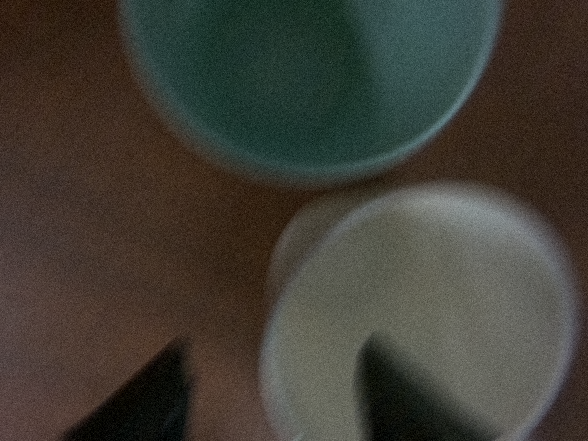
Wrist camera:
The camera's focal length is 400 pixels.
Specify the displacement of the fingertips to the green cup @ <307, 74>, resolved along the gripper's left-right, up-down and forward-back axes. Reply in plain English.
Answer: Go 1.2 cm right, 5.5 cm up and 10.4 cm forward.
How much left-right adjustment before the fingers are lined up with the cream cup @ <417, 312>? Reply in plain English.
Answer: Maybe 6.0 cm right.
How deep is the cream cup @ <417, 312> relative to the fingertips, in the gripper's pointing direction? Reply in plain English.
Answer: About 6.5 cm, forward only.
